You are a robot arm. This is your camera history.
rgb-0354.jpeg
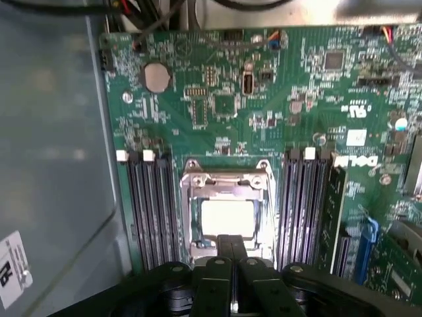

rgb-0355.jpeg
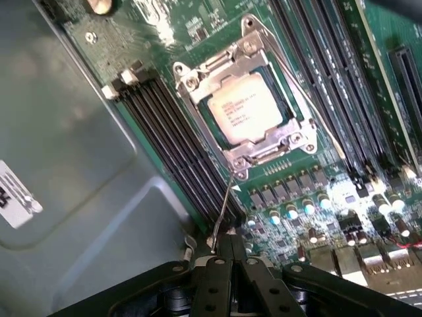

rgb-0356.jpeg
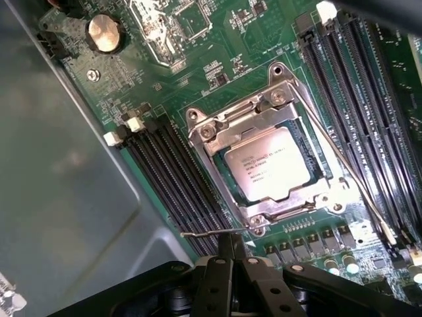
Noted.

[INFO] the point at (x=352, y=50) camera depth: 13.0 cm
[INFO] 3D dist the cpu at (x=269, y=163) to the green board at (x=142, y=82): 9.4 cm
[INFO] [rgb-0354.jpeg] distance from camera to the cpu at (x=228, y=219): 21.3 cm
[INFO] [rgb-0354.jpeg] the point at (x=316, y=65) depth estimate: 17.7 cm
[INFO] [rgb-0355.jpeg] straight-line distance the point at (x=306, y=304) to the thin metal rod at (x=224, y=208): 13.1 cm
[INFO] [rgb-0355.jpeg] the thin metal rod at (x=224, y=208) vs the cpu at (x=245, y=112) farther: The thin metal rod
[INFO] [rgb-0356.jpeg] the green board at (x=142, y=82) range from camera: 16.4 cm
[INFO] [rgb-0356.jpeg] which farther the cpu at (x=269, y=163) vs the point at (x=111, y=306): The cpu at (x=269, y=163)
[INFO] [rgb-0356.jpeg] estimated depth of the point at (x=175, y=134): 17.0 cm
